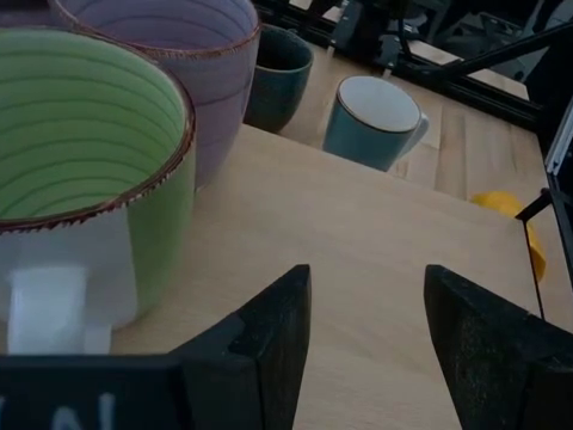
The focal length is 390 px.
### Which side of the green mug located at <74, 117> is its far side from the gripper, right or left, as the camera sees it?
left

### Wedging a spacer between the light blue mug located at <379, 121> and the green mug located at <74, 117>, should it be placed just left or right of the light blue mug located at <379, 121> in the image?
left

